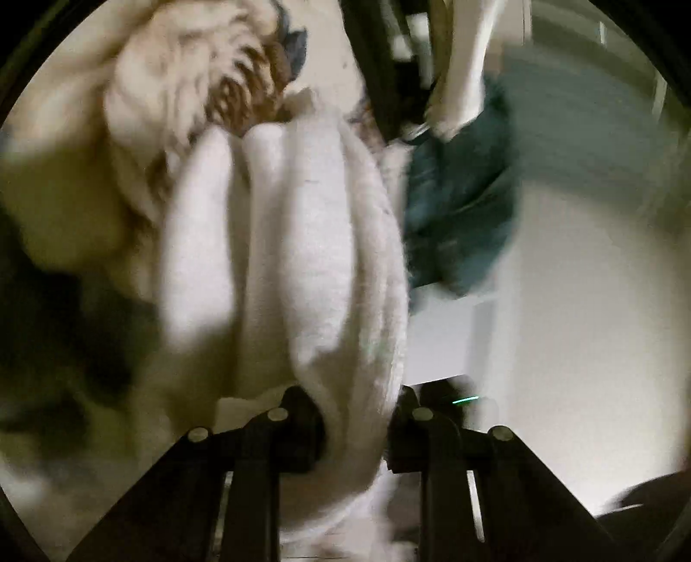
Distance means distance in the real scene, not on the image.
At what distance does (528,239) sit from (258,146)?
60.53 inches

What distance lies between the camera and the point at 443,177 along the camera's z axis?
0.618 metres

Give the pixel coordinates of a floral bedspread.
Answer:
[180,86]

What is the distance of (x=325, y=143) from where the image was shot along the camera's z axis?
0.362 ft

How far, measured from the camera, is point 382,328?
0.315 feet

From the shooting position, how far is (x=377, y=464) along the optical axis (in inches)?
3.07

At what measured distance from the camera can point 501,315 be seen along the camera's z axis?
1.015 m

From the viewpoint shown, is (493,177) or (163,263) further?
(493,177)

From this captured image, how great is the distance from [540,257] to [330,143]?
147.6cm

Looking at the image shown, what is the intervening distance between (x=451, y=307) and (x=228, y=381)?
103.8cm

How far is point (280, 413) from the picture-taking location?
80mm

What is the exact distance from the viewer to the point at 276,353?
0.105 m

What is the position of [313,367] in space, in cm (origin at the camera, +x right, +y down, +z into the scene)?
(-1.3, 2.7, 9.2)

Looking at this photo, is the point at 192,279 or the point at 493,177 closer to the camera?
the point at 192,279

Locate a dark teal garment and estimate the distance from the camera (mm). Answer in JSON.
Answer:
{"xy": [457, 207], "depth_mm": 705}

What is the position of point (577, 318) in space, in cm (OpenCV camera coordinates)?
(112.9, 12.8, 95.1)

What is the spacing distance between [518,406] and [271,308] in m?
1.092

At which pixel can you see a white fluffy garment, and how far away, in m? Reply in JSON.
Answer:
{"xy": [302, 260], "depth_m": 0.096}

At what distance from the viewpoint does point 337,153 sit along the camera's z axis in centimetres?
11.2

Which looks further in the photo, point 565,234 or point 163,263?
point 565,234
